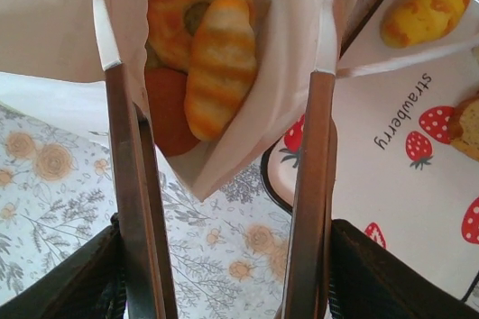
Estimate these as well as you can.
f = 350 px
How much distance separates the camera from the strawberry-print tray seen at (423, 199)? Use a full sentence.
The photo places the strawberry-print tray seen at (423, 199) at a depth of 0.395 m.
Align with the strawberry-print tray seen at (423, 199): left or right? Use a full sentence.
With respect to the fingers, the strawberry-print tray seen at (423, 199) is located on the right.
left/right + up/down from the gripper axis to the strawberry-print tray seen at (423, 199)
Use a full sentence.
It's 0.228 m to the right and 0.185 m down in the gripper's frame.
